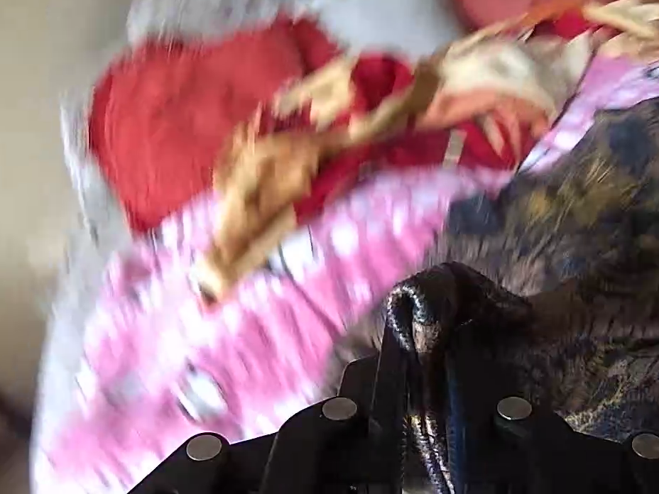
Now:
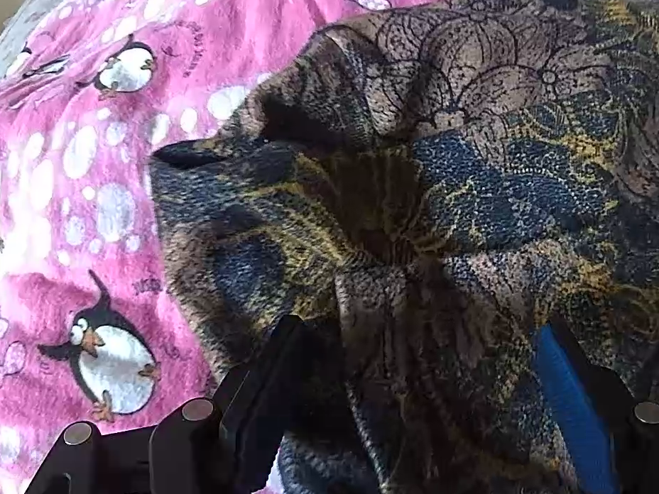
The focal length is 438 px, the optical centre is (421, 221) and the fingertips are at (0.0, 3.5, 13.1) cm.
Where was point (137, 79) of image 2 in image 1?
[217, 408]
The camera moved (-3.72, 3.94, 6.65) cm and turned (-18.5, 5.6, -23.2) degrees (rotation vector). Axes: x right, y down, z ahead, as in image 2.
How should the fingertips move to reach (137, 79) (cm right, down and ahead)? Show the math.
In image 1: (217, 408)
Lens distortion: too large to triangulate
Depth ≈ 16.2 cm
Right of the camera ≈ -13.0 cm
Down from the camera ≈ -6.5 cm
From the fingertips = (right, down, depth) - fingertips = (-13.0, -6.5, 16.2) - (0.0, 3.5, 13.1) = (-13.0, -10.0, 3.1) cm
Between the fingers? no
